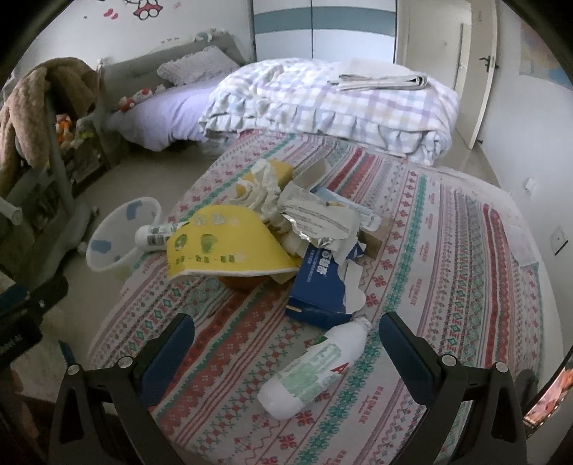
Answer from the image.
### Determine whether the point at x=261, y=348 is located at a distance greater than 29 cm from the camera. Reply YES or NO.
NO

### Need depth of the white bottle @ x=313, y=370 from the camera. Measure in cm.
Estimated at 15.6 cm.

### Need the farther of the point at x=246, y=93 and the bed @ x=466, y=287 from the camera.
I think the point at x=246, y=93.

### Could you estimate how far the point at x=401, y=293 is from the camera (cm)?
Roughly 23.1 cm.

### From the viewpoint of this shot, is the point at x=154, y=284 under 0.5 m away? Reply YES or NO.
YES

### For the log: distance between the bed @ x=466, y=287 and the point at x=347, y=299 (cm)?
About 17.8 cm.

